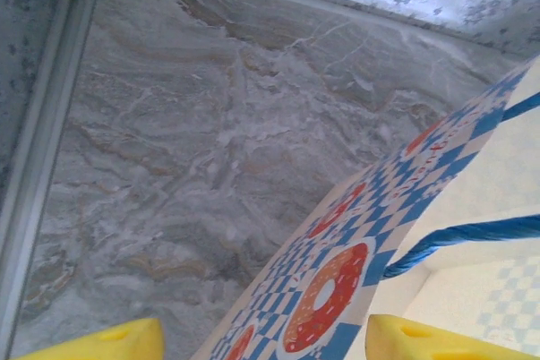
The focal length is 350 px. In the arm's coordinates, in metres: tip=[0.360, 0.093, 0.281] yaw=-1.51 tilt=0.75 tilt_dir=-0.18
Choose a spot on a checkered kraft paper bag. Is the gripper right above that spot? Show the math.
Checkered kraft paper bag: at (284, 338)
Spot straight below the gripper: (202, 313)
Gap right in the picture ≈ 0.017 m
Gap up in the picture ≈ -0.004 m
Picture right, in the arm's axes = (cos(yaw), sin(yaw)) = (cos(-1.51), sin(-1.51)) = (0.061, -0.998)
Picture up, in the arm's axes = (-sin(yaw), cos(yaw)) = (0.998, 0.061)
Move = gap right × picture right + gap up × picture up = 0.017 × (0.061, -0.998) + (-0.004) × (0.998, 0.061) = (-0.003, -0.017) m
Target = tip + move = (0.360, 0.093) + (-0.003, -0.017) = (0.357, 0.076) m
Distance to move = √((-0.003)² + (-0.017)²) = 0.017 m
Lined up (within 0.02 m)? 0.017 < 0.02, so yes
